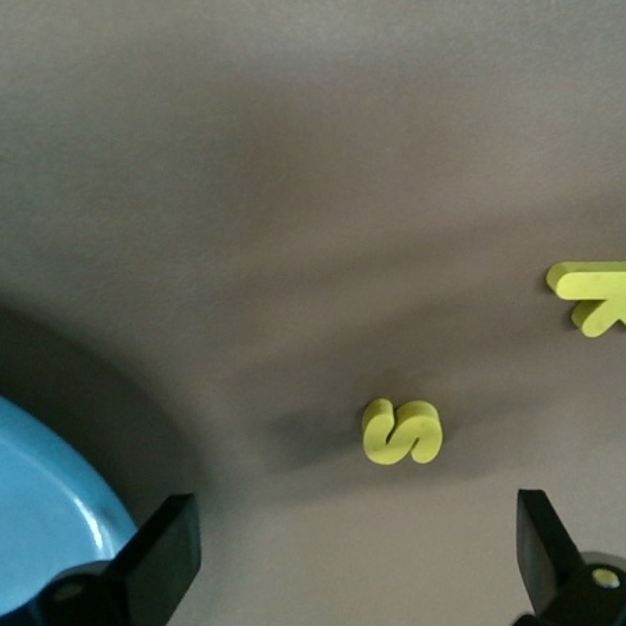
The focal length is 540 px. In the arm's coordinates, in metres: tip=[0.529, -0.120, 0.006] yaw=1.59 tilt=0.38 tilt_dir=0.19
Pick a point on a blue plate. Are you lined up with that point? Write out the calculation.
Blue plate: pixel (34, 514)
Spot straight below the gripper: (359, 467)
Error right in the image ≈ -0.100 m
Error up in the image ≈ -0.001 m
Image right, in the arm's axes = (cos(yaw), sin(yaw)) = (cos(1.59), sin(1.59)) = (-0.019, 1.000)
Image up, in the arm's axes = (-sin(yaw), cos(yaw)) = (-1.000, -0.019)
Move = error right · image right + error up · image up = -0.100 · (-0.019, 1.000) + (-0.001) · (-1.000, -0.019) = (0.003, -0.100) m
Target = tip + move = (0.529, -0.120) + (0.003, -0.100) = (0.532, -0.220) m
Distance to move = √(0.003² + (-0.100)²) = 0.100 m
Lined up (within 0.02 m)? 0.100 ≥ 0.02, so no
